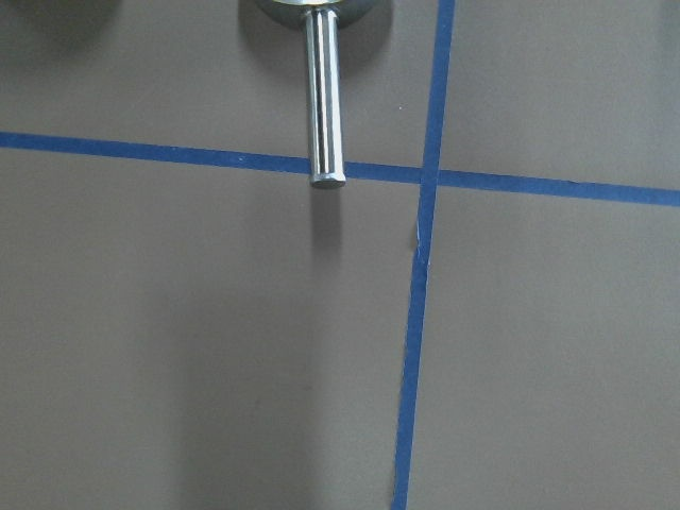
the point at (341, 149) compared to the point at (534, 37), nearer: the point at (341, 149)
camera range to the point at (21, 379): 31 centimeters
the point at (248, 26) / the point at (146, 236) distance: 15 centimeters
the point at (146, 236) range from camera: 31 centimeters
depth at the point at (526, 424): 30 centimeters
camera depth of the point at (248, 26): 31 centimeters
